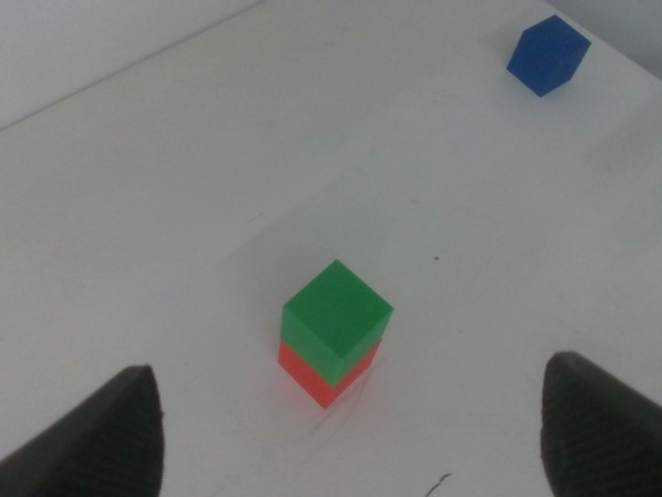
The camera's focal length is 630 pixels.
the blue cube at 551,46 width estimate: 7 cm
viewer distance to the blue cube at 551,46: 64 cm
